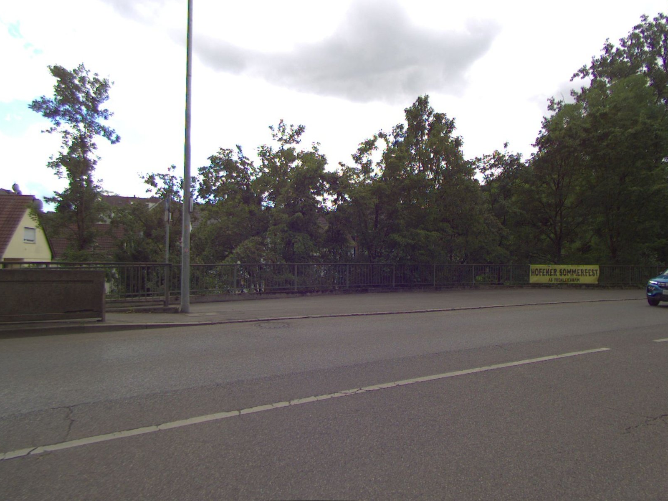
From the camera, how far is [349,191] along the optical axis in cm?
1784

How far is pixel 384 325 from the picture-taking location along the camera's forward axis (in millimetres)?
8403

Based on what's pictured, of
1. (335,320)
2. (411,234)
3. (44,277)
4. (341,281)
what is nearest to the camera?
(44,277)

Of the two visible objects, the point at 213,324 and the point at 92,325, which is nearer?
the point at 92,325

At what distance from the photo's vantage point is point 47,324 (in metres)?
6.82

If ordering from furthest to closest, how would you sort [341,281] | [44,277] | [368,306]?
[341,281], [368,306], [44,277]

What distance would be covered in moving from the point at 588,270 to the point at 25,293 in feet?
79.6

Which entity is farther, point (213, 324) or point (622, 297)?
point (622, 297)

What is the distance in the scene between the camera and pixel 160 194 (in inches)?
638

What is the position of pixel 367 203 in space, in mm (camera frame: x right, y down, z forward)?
(1743, -2378, 21809)

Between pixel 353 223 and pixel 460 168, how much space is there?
5938 mm

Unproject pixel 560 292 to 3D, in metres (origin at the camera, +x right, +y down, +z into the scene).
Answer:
(9.25, 1.63, 17.28)

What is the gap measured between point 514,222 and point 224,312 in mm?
23378

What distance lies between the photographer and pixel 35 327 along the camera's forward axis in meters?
6.54

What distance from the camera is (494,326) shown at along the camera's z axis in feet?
28.3

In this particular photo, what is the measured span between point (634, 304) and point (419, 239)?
860 centimetres

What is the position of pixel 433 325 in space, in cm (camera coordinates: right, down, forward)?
(207, 149, 865)

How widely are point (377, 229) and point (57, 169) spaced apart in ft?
42.5

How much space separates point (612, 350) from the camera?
6.83 metres

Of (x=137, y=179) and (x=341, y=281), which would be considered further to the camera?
(x=341, y=281)

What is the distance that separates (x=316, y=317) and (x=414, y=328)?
7.03ft

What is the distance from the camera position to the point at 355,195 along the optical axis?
17546 millimetres

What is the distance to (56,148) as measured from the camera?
622 inches
